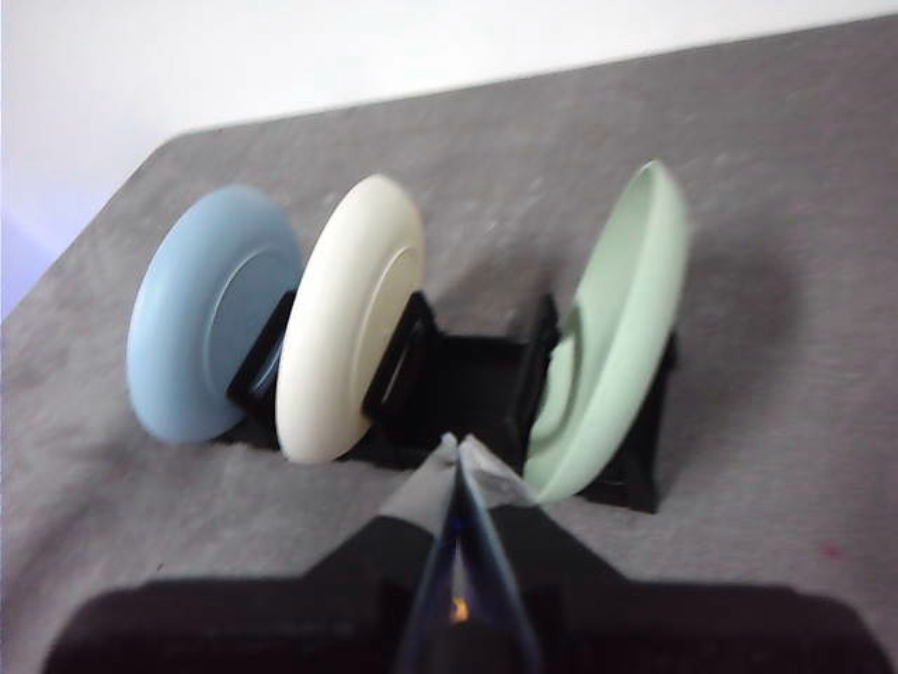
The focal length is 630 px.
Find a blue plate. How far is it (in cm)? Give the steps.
Position in the image: (226, 263)
Edges: (155, 435), (258, 192)
Size in pixels = √((258 - 155)² + (435 - 192)²) = 264 px
Real size ≈ 18.3 cm
Depth = focal length × real size / size in pixels = 630 × 18.3 / 264 = 43.7 cm
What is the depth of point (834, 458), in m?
0.362
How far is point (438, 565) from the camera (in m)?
0.098
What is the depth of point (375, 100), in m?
0.856
